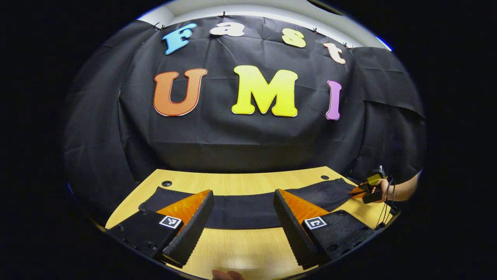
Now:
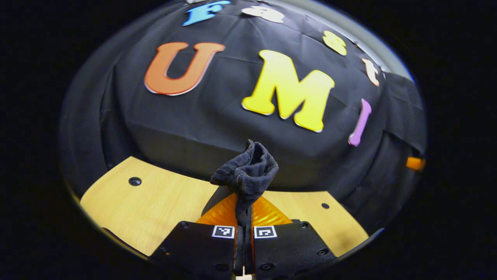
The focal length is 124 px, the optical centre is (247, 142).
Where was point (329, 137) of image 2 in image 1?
[306, 117]
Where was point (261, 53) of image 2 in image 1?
[235, 69]
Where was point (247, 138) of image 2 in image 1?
[242, 133]
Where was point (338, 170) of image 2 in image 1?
[328, 145]
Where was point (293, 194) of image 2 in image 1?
[293, 171]
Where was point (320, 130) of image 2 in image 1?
[295, 114]
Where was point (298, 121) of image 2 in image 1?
[276, 112]
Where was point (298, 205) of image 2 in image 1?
[299, 180]
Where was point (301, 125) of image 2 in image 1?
[279, 115]
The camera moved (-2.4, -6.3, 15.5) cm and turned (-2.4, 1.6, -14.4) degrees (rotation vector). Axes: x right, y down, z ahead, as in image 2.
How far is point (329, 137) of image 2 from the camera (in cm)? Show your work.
Match in image 1: (306, 117)
Lens distortion: too large to triangulate
Depth ≈ 46.4 cm
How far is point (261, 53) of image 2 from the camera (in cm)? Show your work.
Match in image 1: (235, 69)
Lens distortion: too large to triangulate
Depth ≈ 32.3 cm
